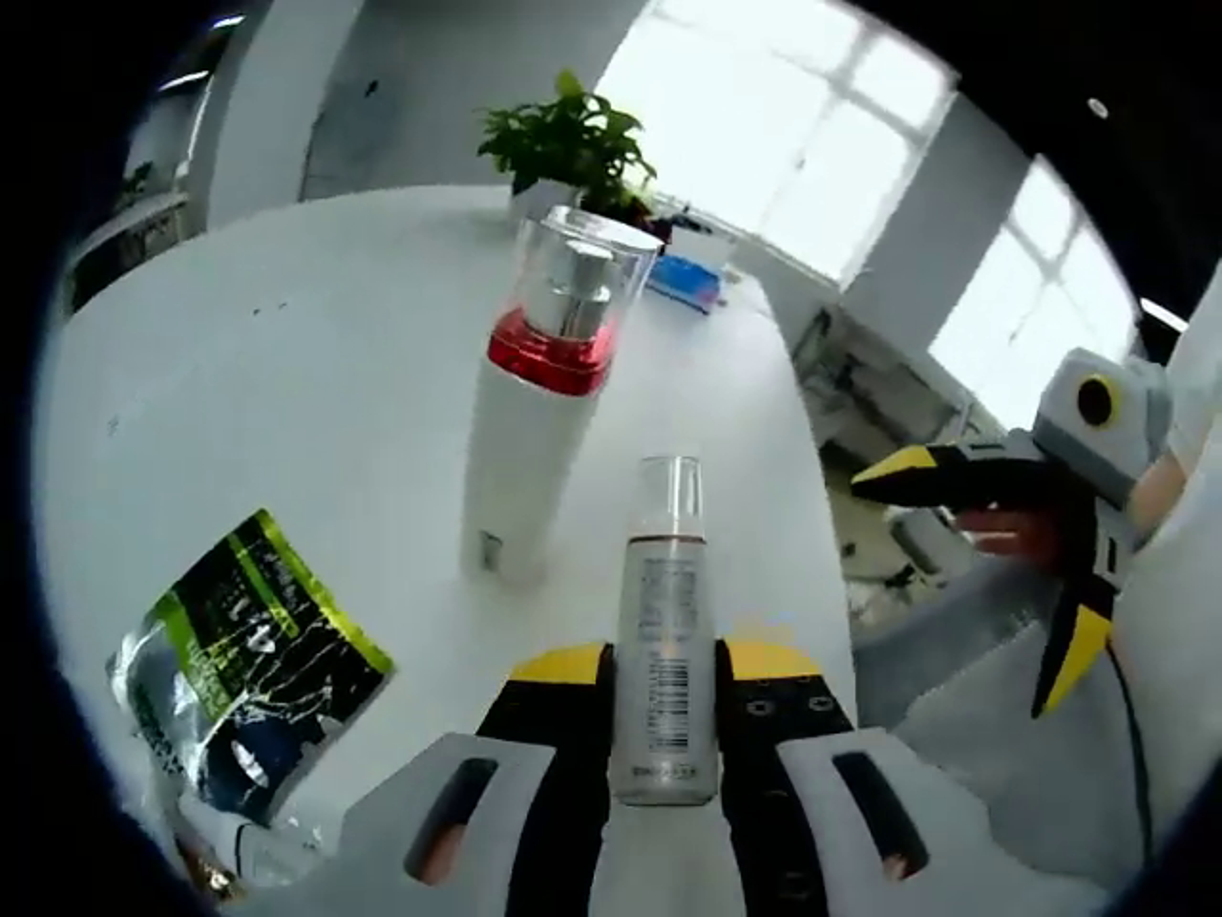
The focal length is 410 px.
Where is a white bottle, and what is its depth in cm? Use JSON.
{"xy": [663, 746], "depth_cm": 8.1}
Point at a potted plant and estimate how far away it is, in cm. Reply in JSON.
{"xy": [566, 148], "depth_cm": 56.6}
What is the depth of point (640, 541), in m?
0.121
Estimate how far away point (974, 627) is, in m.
0.192
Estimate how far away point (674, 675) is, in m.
0.094
